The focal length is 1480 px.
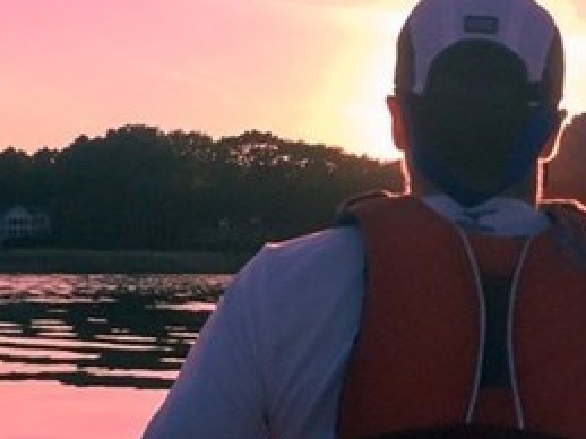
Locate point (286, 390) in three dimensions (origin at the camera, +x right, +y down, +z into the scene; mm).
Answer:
(-10, 271, 2356)

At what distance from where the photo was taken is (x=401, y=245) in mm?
2362

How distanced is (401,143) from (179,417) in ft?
2.07

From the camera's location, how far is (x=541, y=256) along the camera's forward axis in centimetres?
240

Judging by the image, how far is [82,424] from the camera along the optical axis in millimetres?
11192

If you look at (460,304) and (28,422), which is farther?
(28,422)

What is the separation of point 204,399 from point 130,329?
741 inches

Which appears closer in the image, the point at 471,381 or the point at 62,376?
the point at 471,381

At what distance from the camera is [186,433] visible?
2.37 metres

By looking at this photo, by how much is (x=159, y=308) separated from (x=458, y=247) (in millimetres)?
24131

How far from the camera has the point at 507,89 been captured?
2469 millimetres

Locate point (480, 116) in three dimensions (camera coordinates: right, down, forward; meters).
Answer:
(0.31, -0.17, 2.46)

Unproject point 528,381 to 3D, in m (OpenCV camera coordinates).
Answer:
(0.38, 0.26, 2.34)

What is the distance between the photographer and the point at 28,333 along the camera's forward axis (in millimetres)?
20438

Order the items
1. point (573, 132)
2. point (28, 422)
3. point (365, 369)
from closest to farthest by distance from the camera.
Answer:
point (365, 369) < point (573, 132) < point (28, 422)

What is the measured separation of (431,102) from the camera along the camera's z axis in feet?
8.17

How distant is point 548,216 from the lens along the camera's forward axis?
2.50 meters

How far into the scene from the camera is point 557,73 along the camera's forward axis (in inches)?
101

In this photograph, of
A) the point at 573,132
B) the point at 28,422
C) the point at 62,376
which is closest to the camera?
the point at 573,132

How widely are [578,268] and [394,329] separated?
1.08ft

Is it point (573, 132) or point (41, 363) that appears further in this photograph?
point (41, 363)

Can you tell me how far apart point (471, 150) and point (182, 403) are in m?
0.63

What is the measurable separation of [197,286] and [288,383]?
35.8 meters
